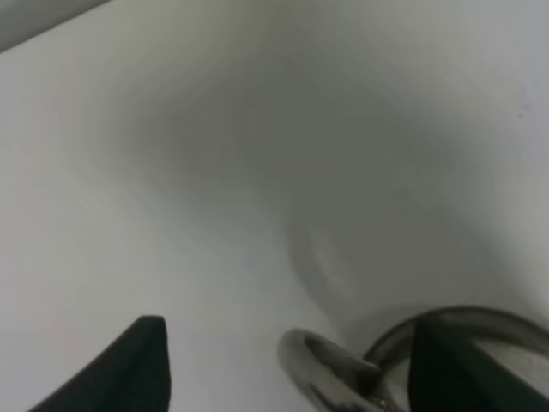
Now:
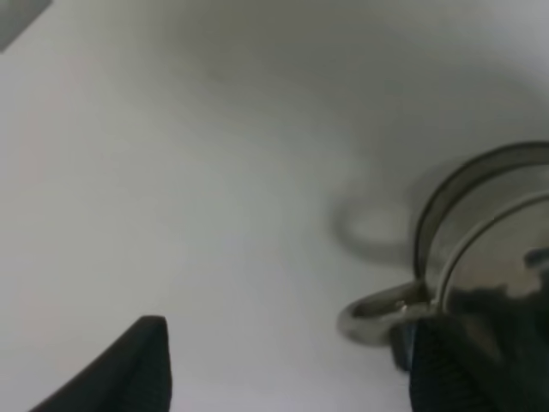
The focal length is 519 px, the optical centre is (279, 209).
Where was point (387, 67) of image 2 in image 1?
[353, 217]
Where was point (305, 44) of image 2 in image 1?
[276, 173]
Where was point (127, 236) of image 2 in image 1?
[28, 329]
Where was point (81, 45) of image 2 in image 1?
[33, 111]
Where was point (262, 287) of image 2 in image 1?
out of view
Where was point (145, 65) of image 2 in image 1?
[100, 150]
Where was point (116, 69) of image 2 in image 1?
[66, 145]
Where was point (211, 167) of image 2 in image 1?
[145, 274]
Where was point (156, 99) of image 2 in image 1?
[103, 187]
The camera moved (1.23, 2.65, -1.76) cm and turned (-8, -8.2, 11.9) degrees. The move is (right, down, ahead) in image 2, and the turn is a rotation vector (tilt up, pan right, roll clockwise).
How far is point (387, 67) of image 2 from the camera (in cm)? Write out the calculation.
In image 1: (353, 217)
Lens distortion: small
Without the rotation = (353, 217) rotated by (8, 8.2, -11.9) degrees = (424, 120)
Shift in y = 120 - 67 = 53 px
Pixels from centre = 120 - 209 = -89 px
Depth = (focal length · move down - pixels from centre · move ahead) / shift = (519 · 2.65 - (-89) · (-1.76)) / 53 = (1375.35 - 156.64) / 53 = 1218.71 / 53 = 23.0 cm
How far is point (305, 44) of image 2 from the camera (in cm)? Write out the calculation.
In image 1: (276, 173)
Lens distortion: small
Without the rotation = (276, 173) rotated by (8, 8.2, -11.9) degrees = (336, 92)
Shift in y = 92 - 44 = 48 px
Pixels from centre = 92 - 209 = -117 px
Depth = (focal length · move down - pixels from centre · move ahead) / shift = (519 · 2.65 - (-117) · (-1.76)) / 48 = (1375.35 - 205.92) / 48 = 1169.43 / 48 = 24.4 cm
